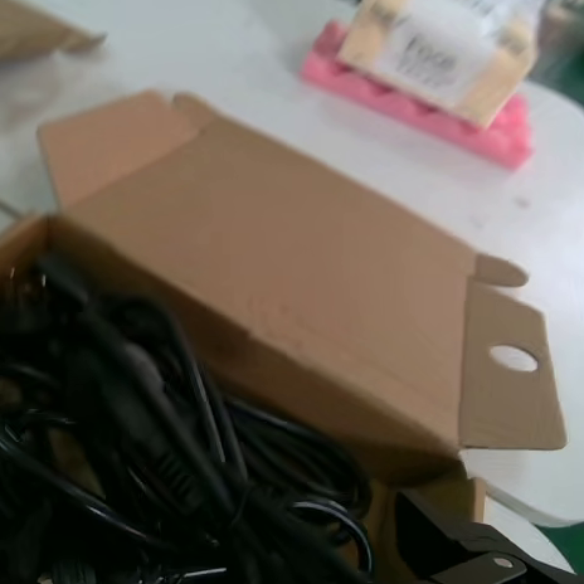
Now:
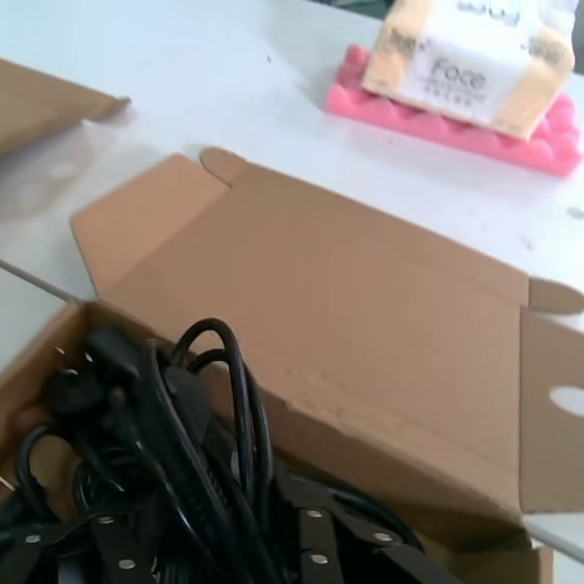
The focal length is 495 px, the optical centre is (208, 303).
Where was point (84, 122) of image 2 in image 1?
[56, 53]
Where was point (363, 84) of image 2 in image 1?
[339, 57]
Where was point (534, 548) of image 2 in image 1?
[469, 478]
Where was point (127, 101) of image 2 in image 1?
[103, 38]
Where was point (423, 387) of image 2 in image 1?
[377, 331]
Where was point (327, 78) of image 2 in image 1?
[305, 48]
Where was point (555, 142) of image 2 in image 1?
[510, 135]
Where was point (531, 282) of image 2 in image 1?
[479, 257]
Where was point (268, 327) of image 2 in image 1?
[233, 262]
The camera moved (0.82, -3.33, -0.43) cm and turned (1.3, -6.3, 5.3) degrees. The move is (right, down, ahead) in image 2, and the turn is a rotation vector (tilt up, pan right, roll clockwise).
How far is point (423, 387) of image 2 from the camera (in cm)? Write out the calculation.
Match in image 1: (377, 331)
Lens distortion: small
With the camera's turn undone = (377, 331) rotated by (-1.3, 6.3, -5.3) degrees = (443, 325)
Disparity in y = 325 - 387 = -62 px
Pixels from centre = 325 - 303 = 22 px
Depth = (focal length * move down - pixels from centre * move ahead) / disparity = (495 * (-3.33) - 22 * (-0.43)) / (-62) = (-1648.35 - (-9.46)) / (-62) = -1638.89 / (-62) = 26.4 cm
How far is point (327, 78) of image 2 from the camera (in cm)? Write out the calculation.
Match in image 1: (305, 48)
Lens distortion: small
With the camera's turn undone = (305, 48) rotated by (-1.3, 6.3, -5.3) degrees = (337, 45)
Disparity in y = 45 - 78 = -33 px
Pixels from centre = 45 - 303 = -258 px
Depth = (focal length * move down - pixels from centre * move ahead) / disparity = (495 * (-3.33) - (-258) * (-0.43)) / (-33) = (-1648.35 - 110.94) / (-33) = -1759.29 / (-33) = 53.3 cm
